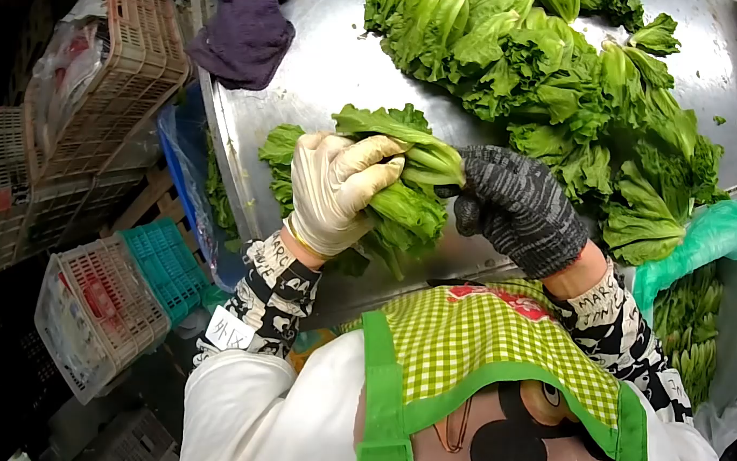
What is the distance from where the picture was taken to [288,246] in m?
0.310

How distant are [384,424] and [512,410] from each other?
85mm

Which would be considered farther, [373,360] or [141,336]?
[141,336]

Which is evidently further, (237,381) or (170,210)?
(170,210)

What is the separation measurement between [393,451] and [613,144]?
44.5cm

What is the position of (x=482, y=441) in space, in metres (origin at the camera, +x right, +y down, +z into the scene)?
(0.066, 0.128, 0.161)

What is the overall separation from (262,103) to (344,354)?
13.92 inches

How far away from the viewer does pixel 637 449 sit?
0.119m

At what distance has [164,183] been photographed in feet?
4.126

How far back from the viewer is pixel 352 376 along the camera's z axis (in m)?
0.239

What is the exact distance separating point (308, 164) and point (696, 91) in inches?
24.52

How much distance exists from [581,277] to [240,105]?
18.70 inches

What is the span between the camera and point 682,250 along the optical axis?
284 millimetres

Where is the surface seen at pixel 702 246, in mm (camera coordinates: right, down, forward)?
(446, 14, 271)

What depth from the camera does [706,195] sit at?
25.5 cm

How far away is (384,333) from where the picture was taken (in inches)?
10.28

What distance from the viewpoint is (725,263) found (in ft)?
1.213

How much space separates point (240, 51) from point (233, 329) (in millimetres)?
349

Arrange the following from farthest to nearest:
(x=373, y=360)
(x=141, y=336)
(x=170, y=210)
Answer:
(x=170, y=210)
(x=141, y=336)
(x=373, y=360)

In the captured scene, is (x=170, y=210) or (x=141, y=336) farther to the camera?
(x=170, y=210)

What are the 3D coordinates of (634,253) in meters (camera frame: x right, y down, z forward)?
(0.331, 0.024, 0.315)

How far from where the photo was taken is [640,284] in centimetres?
30.5

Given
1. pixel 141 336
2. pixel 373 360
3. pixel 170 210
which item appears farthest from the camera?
pixel 170 210
